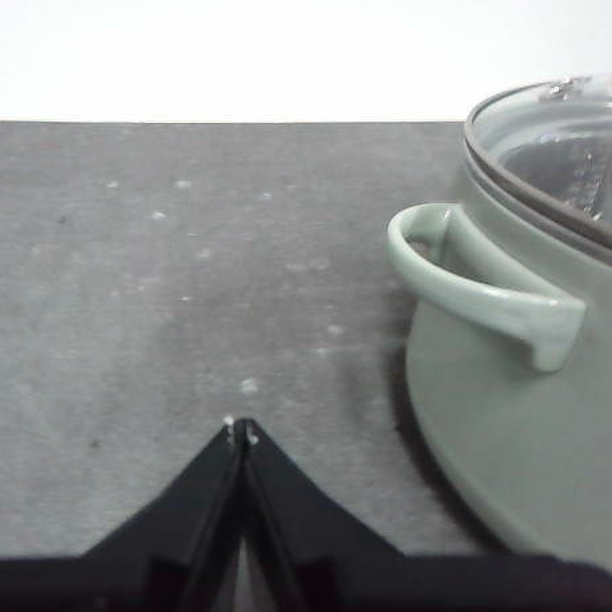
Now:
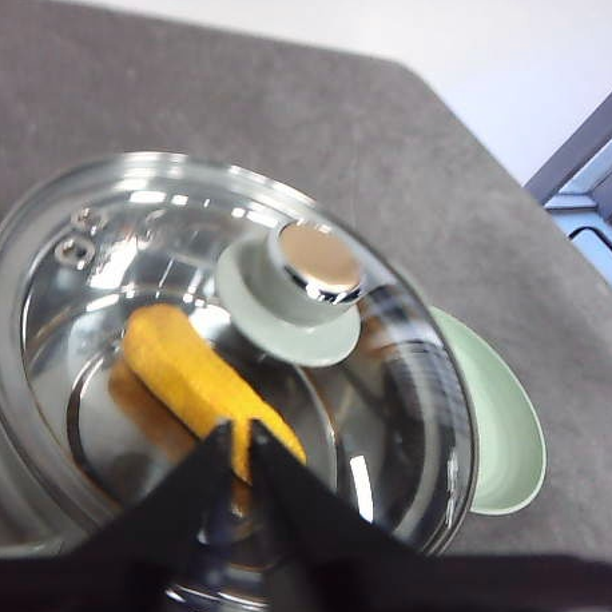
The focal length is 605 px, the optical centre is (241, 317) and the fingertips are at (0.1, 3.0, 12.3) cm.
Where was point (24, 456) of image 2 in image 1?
[538, 206]
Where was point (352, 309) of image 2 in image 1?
out of view
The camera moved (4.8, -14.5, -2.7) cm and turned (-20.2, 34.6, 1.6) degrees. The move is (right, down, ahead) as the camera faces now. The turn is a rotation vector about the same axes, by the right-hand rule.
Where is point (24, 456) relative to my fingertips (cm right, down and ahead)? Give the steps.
In image 1: (538, 206)
Lens distortion: small
Without the rotation = (538, 206) rotated by (20.2, -34.6, -1.6) degrees = (153, -25)
Shift in y = -25 - 456 = -481 px
Pixels from centre = -25 - 317 = -342 px
Depth = (focal length * move down - pixels from centre * move ahead) / shift = (605 * (-14.5) - (-342) * (-2.7)) / (-481) = (-8772.5 - 923.4) / (-481) = -9695.9 / (-481) = 20.2 cm
Right of the camera = (x - centre x) * depth / focal length = (24 - 241) * 20.2 / 605 = -7.2 cm
Down from the camera = (y - centre y) * depth / focal length = (456 - 317) * 20.2 / 605 = 4.6 cm
Offset = (right, down, depth) - fingertips = (-7.2, 4.6, 20.2) - (0.1, 3.0, 12.3) = (-7.3, 1.6, 7.9) cm
Between the fingers? no
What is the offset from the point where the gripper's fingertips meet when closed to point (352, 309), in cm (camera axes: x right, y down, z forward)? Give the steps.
In image 1: out of view, so can't triangulate
Depth ~ 27.0 cm
Right of the camera = (x - centre x) * depth / focal length = (352 - 241) * 27.0 / 605 = 5.0 cm
Down from the camera = (y - centre y) * depth / focal length = (309 - 317) * 27.0 / 605 = -0.4 cm
Offset = (right, down, depth) - fingertips = (5.0, -0.4, 27.0) - (0.1, 3.0, 12.3) = (4.9, -3.4, 14.7) cm
Between the fingers? no
